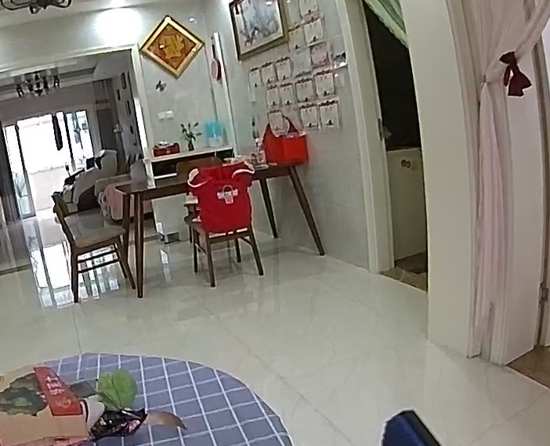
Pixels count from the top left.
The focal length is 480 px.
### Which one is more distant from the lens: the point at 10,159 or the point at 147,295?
The point at 10,159 is deeper.

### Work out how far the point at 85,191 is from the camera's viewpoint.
Close to 4.75 metres.

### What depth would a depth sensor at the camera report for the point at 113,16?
The point at 113,16 sits about 4.21 metres away.

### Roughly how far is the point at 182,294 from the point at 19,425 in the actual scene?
Straight line: 2.67 metres.

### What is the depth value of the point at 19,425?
0.38 metres from the camera.

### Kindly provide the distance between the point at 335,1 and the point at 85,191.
Somewhere around 3.26 metres.

